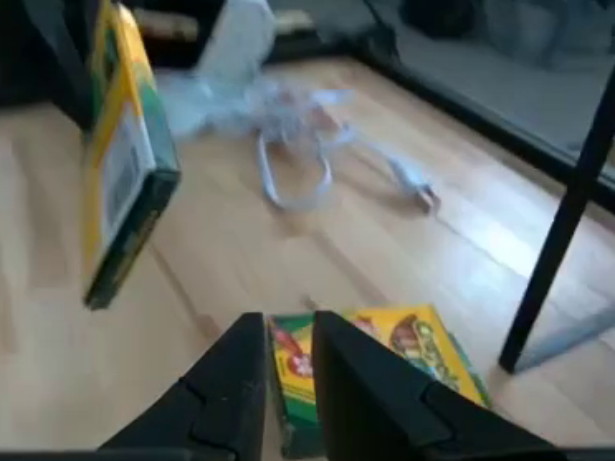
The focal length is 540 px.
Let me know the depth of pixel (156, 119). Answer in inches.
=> 7.1
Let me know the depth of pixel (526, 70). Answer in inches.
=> 119.7
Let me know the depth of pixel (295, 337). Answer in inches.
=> 11.4
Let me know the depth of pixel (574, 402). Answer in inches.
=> 12.4
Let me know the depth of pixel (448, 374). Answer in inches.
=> 11.1
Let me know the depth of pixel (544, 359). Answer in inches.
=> 13.3
